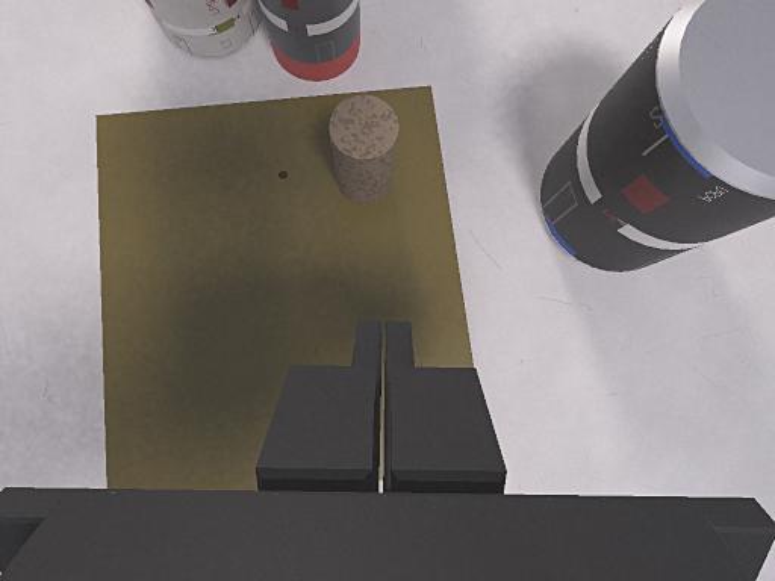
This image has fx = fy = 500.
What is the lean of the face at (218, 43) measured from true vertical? 0°
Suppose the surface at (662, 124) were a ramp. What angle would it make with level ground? 89°
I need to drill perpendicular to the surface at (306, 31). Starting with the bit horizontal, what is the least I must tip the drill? 0°
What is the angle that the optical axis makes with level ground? 80°
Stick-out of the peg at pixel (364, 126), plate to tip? 4.8cm
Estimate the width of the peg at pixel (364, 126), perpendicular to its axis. 2.5cm
